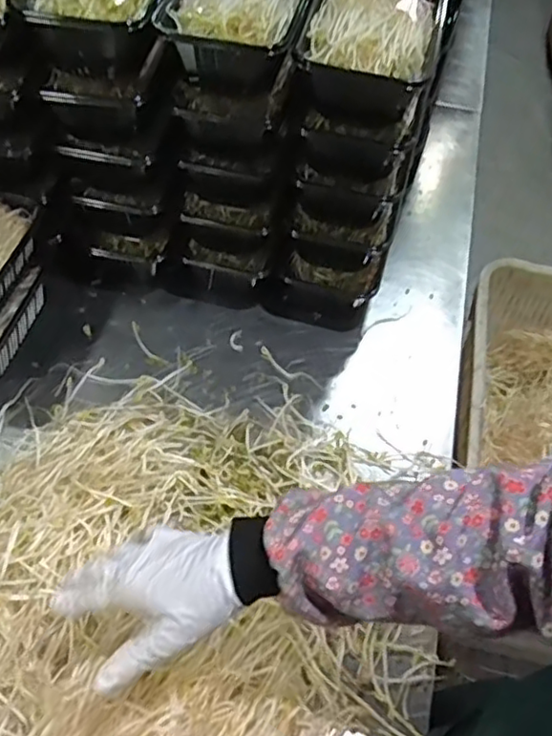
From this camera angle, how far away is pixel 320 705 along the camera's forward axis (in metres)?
0.53

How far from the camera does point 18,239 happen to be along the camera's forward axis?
0.67m

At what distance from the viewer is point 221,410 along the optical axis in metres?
0.70

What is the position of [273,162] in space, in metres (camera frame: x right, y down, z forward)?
(-0.002, -0.207, 0.653)

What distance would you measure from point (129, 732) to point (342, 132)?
0.53m

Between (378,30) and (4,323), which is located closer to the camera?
(378,30)

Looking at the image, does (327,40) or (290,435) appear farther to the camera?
(290,435)

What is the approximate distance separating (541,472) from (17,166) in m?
0.62

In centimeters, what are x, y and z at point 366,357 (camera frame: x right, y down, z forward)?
(10.6, -1.2, 75.4)

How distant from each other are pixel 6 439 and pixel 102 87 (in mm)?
363

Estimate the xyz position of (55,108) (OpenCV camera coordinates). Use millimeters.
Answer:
(-213, -251, 629)

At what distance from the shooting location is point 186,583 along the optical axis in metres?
0.42

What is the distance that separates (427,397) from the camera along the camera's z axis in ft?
2.40

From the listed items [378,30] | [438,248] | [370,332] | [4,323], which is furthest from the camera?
[438,248]

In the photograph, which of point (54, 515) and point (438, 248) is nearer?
point (54, 515)

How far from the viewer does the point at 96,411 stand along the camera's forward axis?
677 millimetres

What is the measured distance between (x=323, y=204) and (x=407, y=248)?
219 mm

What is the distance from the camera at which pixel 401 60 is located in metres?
0.55

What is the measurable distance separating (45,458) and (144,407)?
0.366 ft

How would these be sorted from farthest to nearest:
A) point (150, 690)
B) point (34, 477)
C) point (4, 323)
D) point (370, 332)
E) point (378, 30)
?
point (370, 332) → point (4, 323) → point (34, 477) → point (378, 30) → point (150, 690)

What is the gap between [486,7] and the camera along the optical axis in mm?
1209

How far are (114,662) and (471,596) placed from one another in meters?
0.24

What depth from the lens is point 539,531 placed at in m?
0.35
